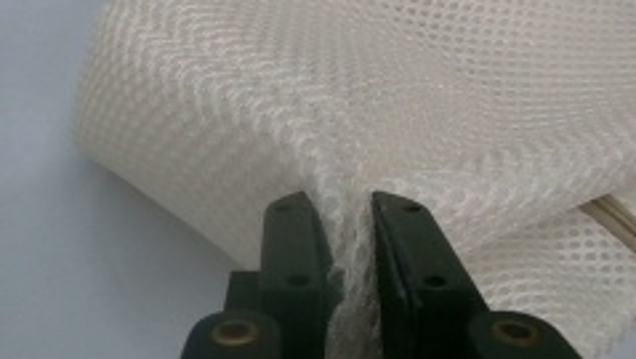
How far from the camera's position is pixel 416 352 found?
7.8 centimetres

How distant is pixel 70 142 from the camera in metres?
0.175

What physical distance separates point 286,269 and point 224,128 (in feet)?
0.159

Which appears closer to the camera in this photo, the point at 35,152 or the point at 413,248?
the point at 413,248

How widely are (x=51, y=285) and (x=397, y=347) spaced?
11.1 centimetres

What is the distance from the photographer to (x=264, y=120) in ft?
0.382

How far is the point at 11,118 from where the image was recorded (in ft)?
0.555

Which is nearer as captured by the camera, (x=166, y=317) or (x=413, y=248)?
(x=413, y=248)

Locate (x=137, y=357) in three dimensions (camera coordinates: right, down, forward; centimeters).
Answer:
(-5.1, 5.0, 15.7)

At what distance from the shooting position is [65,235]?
162 millimetres

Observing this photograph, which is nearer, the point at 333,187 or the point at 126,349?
the point at 333,187

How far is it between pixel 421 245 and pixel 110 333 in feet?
0.344

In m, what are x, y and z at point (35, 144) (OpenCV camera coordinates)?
(-0.084, -0.010, 0.169)

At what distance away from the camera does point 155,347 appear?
160mm

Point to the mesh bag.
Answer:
(467, 57)

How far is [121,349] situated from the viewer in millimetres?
156

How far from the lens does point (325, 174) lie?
0.110m

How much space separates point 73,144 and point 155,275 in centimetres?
4.8
